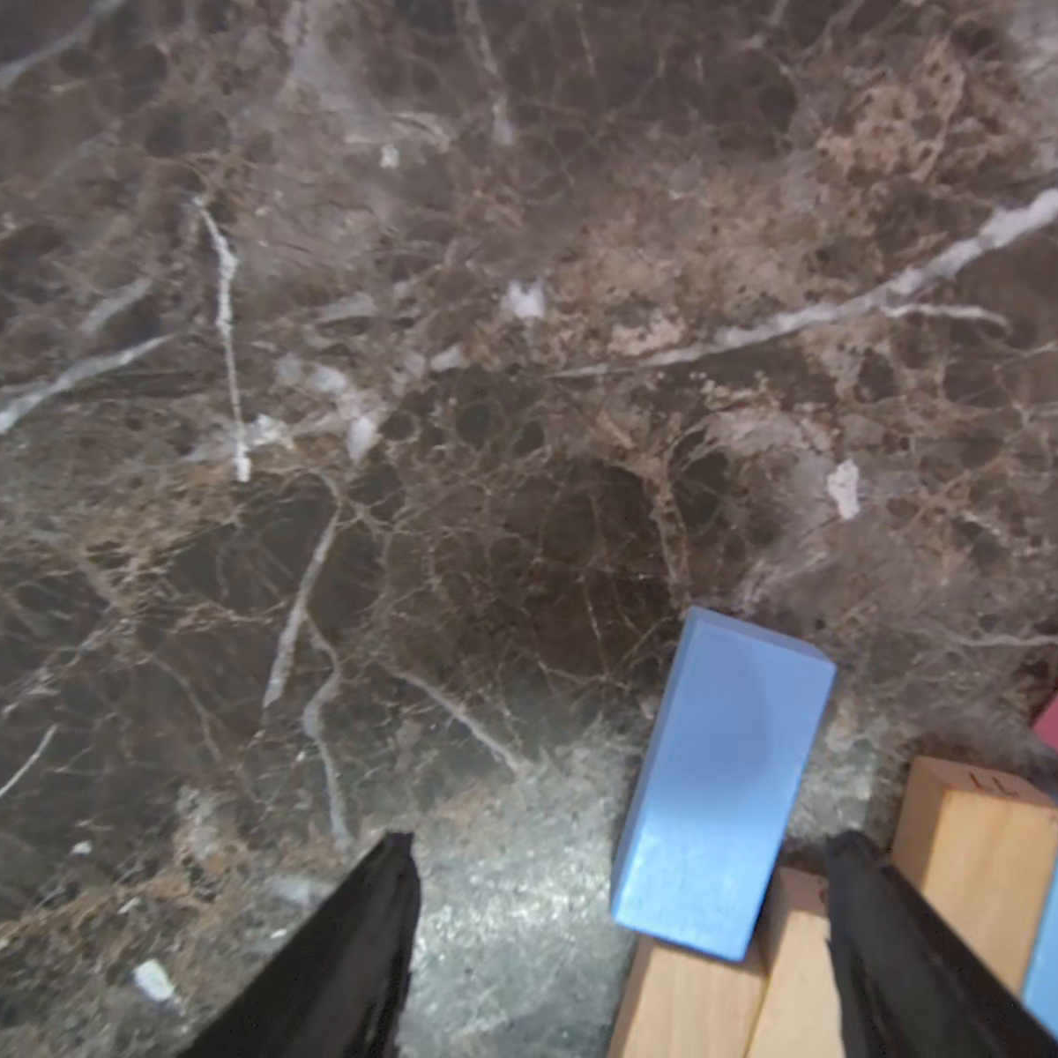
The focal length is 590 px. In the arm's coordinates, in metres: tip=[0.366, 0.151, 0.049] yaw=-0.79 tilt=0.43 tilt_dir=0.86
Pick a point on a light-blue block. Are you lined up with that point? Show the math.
Light-blue block: pixel (721, 789)
Spot straight below the gripper: (627, 787)
Offset right in the image ≈ 0.018 m
Offset up in the image ≈ 0.001 m
Image right, in the arm's axes = (cos(yaw), sin(yaw)) = (cos(-0.79), sin(-0.79)) = (0.704, -0.710)
Image up, in the arm's axes = (-sin(yaw), cos(yaw)) = (0.710, 0.704)
Move = offset right × image right + offset up × image up = 0.018 × (0.704, -0.710) + 0.001 × (0.710, 0.704) = (0.013, -0.012) m
Target = tip + move = (0.366, 0.151) + (0.013, -0.012) = (0.379, 0.139) m
Length of the move = √(0.013² + (-0.012)²) = 0.018 m
Lined up (within 0.02 m)? 0.018 < 0.02, so yes
